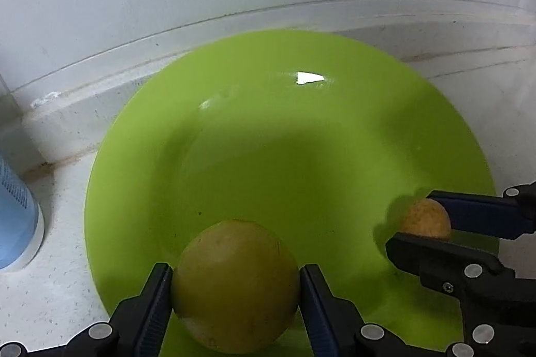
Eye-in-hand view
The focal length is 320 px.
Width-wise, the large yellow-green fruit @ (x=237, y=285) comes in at 4 cm.
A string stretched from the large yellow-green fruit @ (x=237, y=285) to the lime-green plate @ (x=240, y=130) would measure 11 cm.
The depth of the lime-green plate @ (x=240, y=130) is 19 cm.
